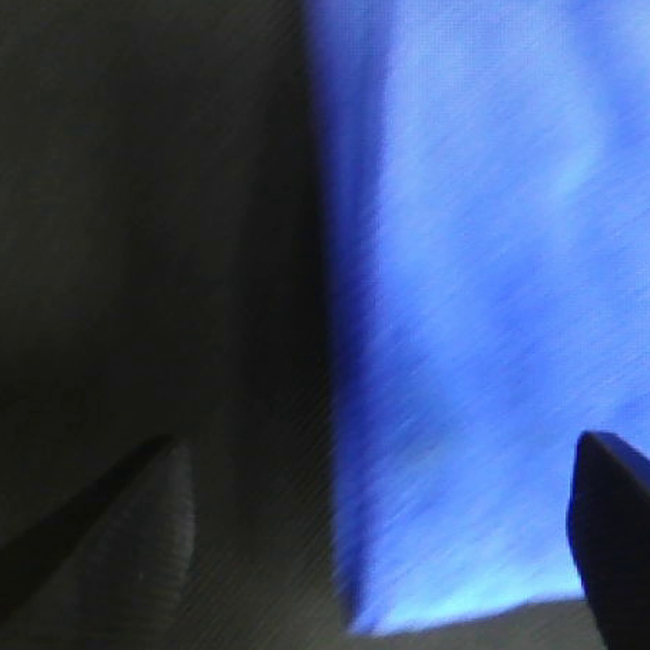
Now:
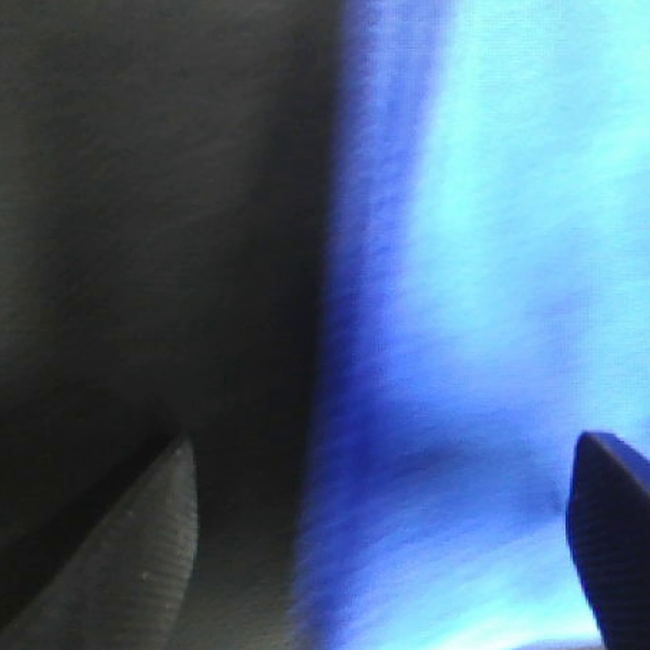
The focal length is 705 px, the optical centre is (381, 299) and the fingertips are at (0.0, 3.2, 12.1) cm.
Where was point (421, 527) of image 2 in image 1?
[428, 500]
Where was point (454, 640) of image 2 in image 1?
[466, 594]
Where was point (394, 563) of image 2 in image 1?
[409, 531]
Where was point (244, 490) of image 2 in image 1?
[281, 474]
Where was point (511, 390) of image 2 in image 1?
[495, 380]
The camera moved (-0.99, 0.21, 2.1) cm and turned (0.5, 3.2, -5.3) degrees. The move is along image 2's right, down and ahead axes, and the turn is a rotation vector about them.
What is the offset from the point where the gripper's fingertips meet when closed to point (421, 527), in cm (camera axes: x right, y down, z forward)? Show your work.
In image 1: (428, 500)
Lens distortion: small
With the camera's turn undone = (428, 500) rotated by (-0.5, -3.2, 5.3) degrees = (370, 508)
Shift in x = 370 - 421 = -51 px
Pixels from centre = 370 - 381 = -11 px
Depth = (focal length · move right - pixels from centre · move ahead) / shift = (705 · (-0.99) - (-11) · 2.1) / (-51) = (-697.95 - (-23.1)) / (-51) = -674.85 / (-51) = 13.2 cm
Right of the camera = (x - centre x) · depth / focal length = (421 - 381) · 13.2 / 705 = 0.7 cm
Down from the camera = (y - centre y) · depth / focal length = (527 - 299) · 13.2 / 705 = 4.3 cm
Offset = (right, down, depth) - fingertips = (0.7, 4.3, 13.2) - (0.0, 3.2, 12.1) = (0.7, 1.1, 1.1) cm
Between the fingers? maybe
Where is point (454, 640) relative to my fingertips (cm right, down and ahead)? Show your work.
In image 1: (466, 594)
Lens distortion: small
With the camera's turn undone = (466, 594) rotated by (-0.5, -3.2, 5.3) degrees = (399, 605)
Shift in x = 399 - 454 = -55 px
Pixels from centre = 399 - 381 = 18 px
Depth = (focal length · move right - pixels from centre · move ahead) / shift = (705 · (-0.99) - 18 · 2.1) / (-55) = (-697.95 - 37.8) / (-55) = -735.75 / (-55) = 13.4 cm
Right of the camera = (x - centre x) · depth / focal length = (454 - 381) · 13.4 / 705 = 1.4 cm
Down from the camera = (y - centre y) · depth / focal length = (640 - 299) · 13.4 / 705 = 6.5 cm
Offset = (right, down, depth) - fingertips = (1.4, 6.5, 13.4) - (0.0, 3.2, 12.1) = (1.4, 3.3, 1.3) cm
Between the fingers? no
